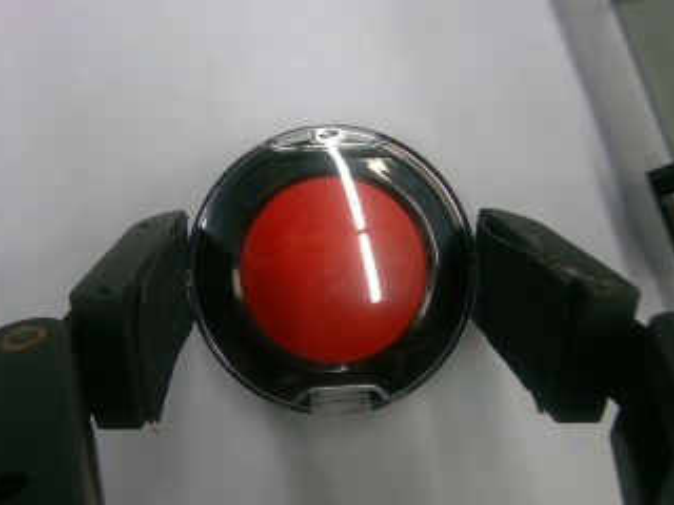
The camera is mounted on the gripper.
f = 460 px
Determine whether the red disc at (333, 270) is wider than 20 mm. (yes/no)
Yes
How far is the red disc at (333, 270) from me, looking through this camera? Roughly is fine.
8 cm
